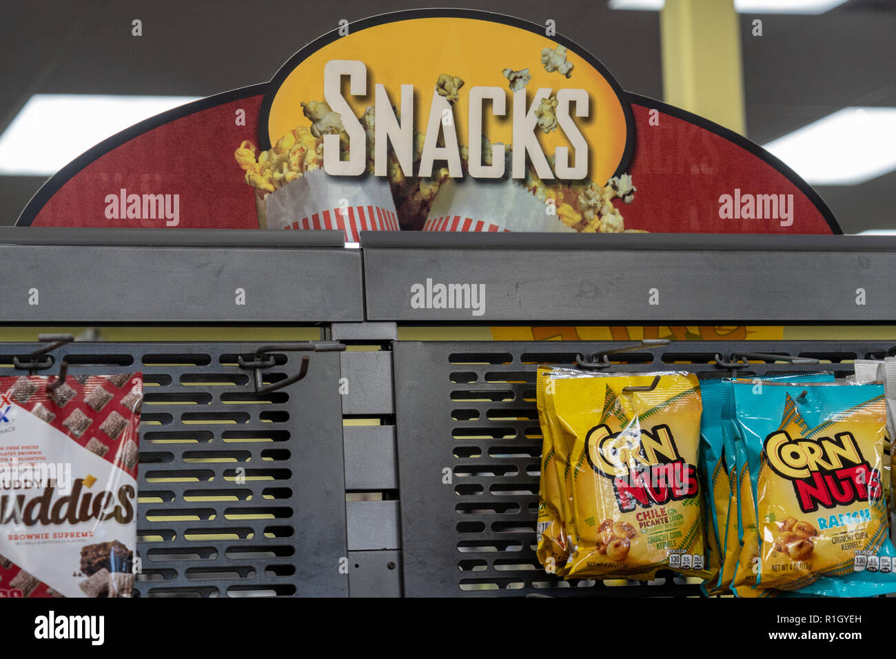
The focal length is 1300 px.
Judging by eye, the snack bag hanging on hook located at 714,480 is 1.21 m from the camera.
Judging by eye, the snacks sign is 1.33 m from the camera.
Judging by eye, the yellow corn nuts bag located at 633,474 is 1.18 m from the camera.
The real-world width of the yellow corn nuts bag located at 633,474 is close to 0.12 m.
The maximum extent of the snacks sign is roughly 0.79 m.
The longest measurement of the yellow corn nuts bag located at 633,474 is around 0.19 m.
distance from the snacks sign located at 432,147 to the snack bag hanging on hook located at 714,480 is roughly 0.44 m
The longest side of the snack bag hanging on hook located at 714,480 is approximately 0.20 m.
